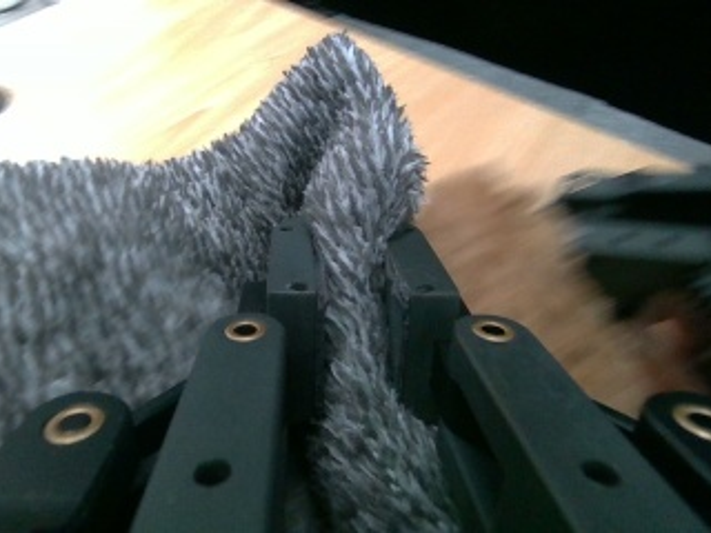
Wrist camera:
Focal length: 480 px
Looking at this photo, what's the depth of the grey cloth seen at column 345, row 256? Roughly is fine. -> approximately 10 cm
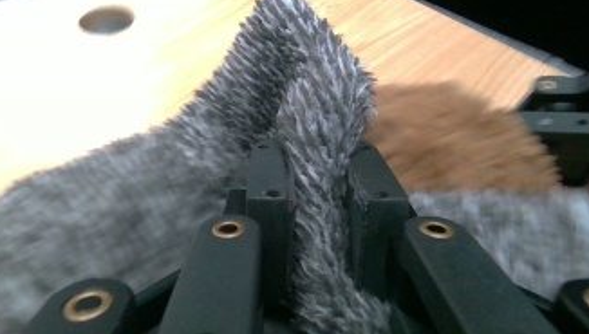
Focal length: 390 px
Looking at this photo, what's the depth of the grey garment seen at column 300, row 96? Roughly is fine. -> approximately 11 cm
